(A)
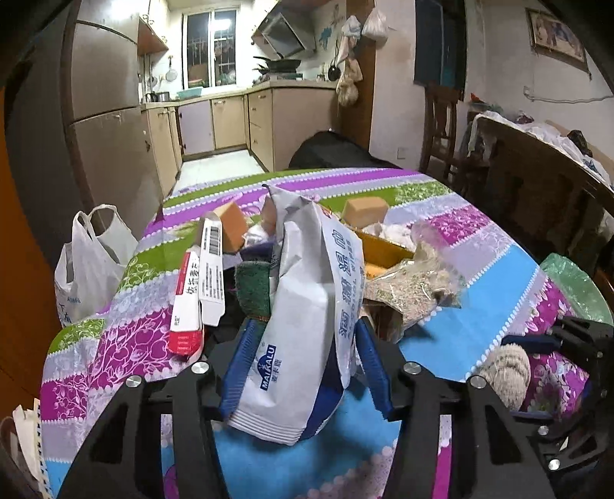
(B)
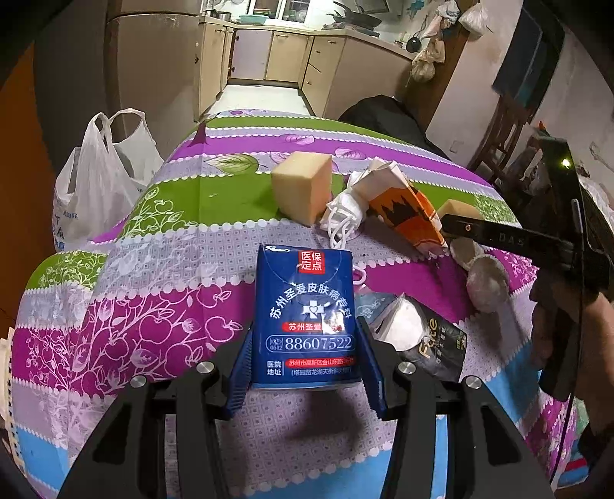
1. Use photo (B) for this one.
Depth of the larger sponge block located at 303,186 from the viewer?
15.3 cm or so.
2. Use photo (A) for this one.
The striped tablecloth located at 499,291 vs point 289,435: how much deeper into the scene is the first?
It's 12.1 cm deeper.
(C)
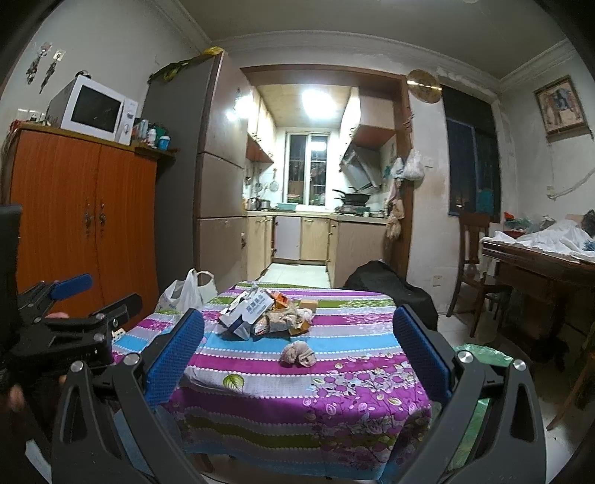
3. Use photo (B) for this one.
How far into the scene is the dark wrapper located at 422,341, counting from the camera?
About 12.0 cm.
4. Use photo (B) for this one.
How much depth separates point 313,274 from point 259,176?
Depth difference is 9.2 cm.
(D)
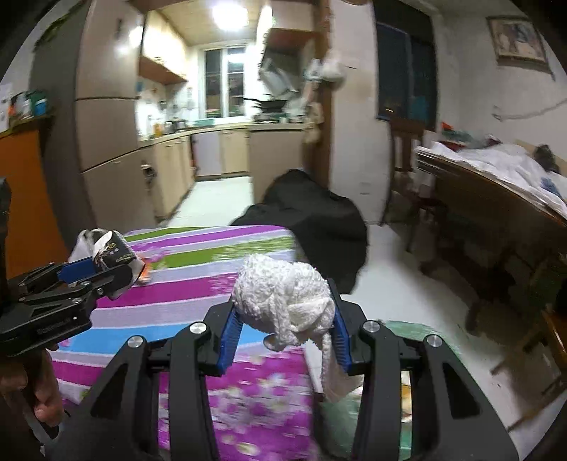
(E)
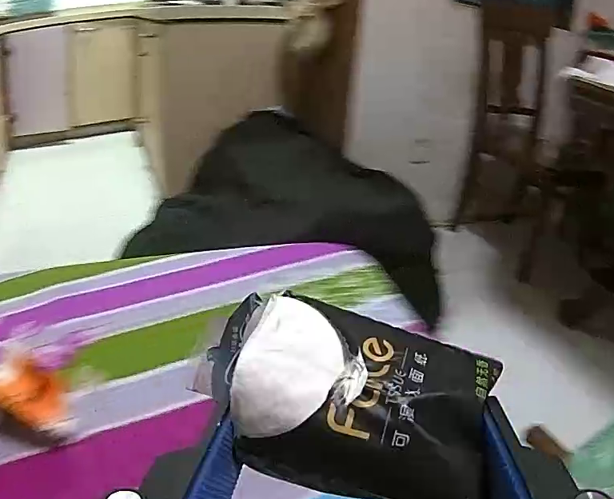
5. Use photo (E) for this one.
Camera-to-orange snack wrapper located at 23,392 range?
The orange snack wrapper located at 23,392 sits about 32.6 cm away.
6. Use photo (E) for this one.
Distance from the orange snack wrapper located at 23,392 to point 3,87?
292.9 cm
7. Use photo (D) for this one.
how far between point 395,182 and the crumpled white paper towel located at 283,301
Around 178.6 cm, point to point.
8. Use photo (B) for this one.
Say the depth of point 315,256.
Maybe 11.8 cm.
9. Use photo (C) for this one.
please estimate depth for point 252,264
That's 230.1 cm.
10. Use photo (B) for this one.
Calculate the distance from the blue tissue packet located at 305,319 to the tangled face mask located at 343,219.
About 8.8 cm, straight-line.
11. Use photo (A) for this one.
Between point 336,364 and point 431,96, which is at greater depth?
Point 431,96 is farther.
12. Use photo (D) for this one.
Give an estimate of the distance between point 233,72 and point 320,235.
Estimated: 328.6 cm.
